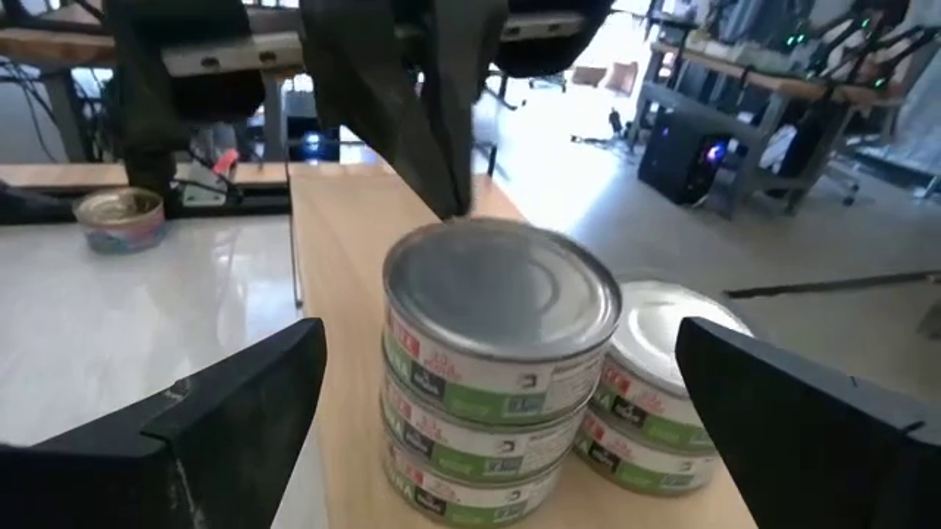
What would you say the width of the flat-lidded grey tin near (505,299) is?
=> ~7.7 centimeters
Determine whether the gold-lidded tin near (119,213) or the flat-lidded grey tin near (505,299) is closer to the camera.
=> the flat-lidded grey tin
